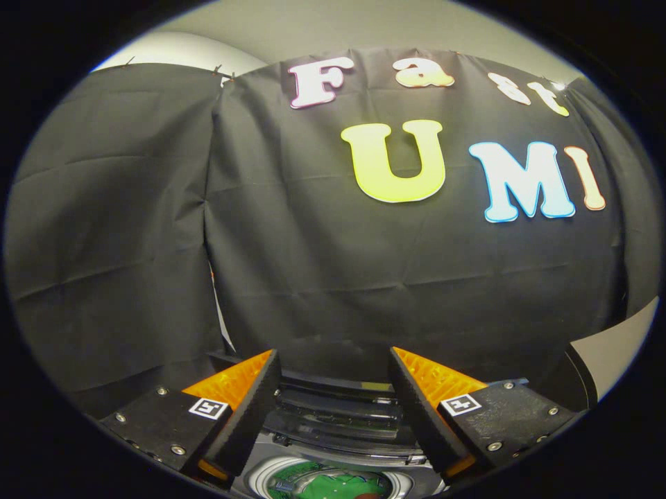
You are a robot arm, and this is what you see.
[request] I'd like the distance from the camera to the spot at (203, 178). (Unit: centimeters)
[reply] about 64.7 cm
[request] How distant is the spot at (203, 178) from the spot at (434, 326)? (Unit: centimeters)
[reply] about 93.1 cm
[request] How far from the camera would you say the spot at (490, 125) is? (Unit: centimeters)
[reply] about 52.0 cm
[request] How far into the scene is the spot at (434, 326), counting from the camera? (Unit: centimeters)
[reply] about 61.2 cm
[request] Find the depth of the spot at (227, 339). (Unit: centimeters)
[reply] about 65.6 cm
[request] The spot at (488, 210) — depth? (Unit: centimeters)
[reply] about 56.8 cm
